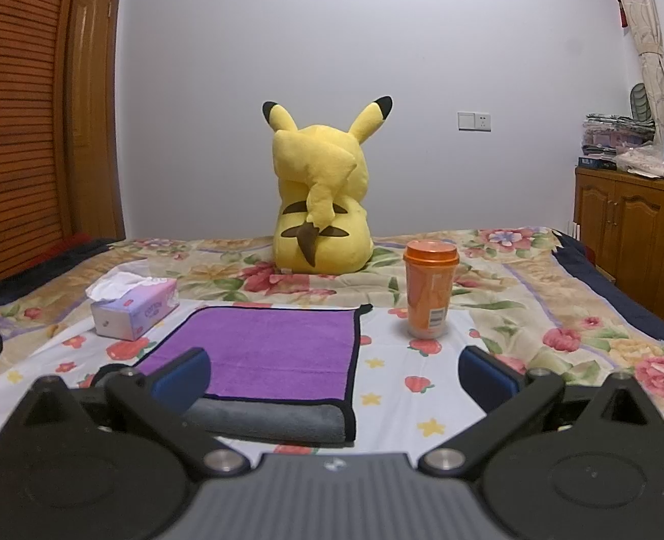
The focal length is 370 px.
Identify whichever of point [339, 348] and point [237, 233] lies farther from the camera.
Point [237, 233], I'd say.
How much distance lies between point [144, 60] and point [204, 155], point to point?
Close to 2.4 feet.
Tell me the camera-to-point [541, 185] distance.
5.6 feet, roughly.
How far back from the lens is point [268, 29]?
The depth is 5.3 feet.
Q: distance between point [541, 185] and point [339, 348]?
Close to 5.6 feet.
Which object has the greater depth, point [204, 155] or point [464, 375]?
My answer is point [204, 155].
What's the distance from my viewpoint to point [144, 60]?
Roughly 5.6 feet from the viewpoint.
